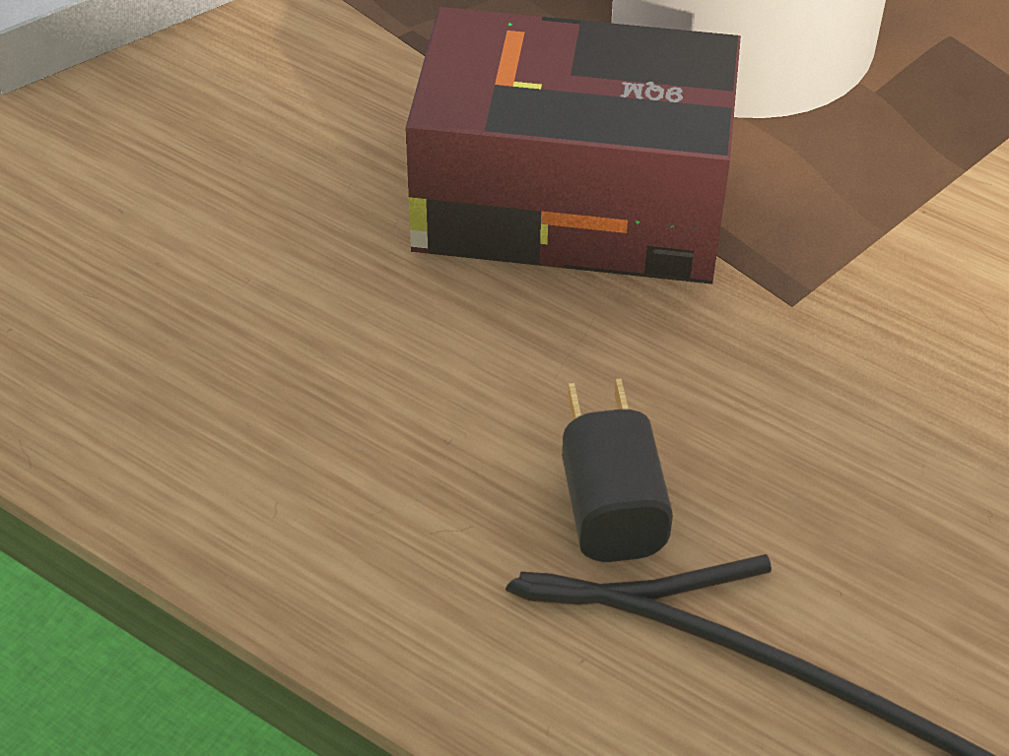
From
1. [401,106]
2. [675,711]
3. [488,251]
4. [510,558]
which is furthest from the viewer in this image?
[401,106]

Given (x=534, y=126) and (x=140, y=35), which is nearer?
(x=534, y=126)

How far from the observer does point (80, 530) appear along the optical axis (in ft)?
1.487

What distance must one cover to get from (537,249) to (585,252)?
1.4cm

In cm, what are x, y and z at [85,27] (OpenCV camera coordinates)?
(-13.6, -11.4, 56.8)

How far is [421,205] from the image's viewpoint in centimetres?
50.4

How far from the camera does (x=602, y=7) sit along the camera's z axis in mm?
599

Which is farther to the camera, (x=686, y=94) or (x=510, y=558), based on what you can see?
(x=686, y=94)

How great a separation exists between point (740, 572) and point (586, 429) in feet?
0.173

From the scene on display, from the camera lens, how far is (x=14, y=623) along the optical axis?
129.1 cm

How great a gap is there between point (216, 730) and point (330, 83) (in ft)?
2.498

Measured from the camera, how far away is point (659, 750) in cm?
41.3

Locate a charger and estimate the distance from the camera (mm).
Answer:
(615,481), 434 mm

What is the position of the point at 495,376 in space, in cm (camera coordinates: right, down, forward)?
(-0.3, 0.0, 48.9)

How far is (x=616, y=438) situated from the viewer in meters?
0.443

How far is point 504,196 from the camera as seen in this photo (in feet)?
1.631

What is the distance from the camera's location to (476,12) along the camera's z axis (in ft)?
1.691

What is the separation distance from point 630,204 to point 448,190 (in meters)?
0.052
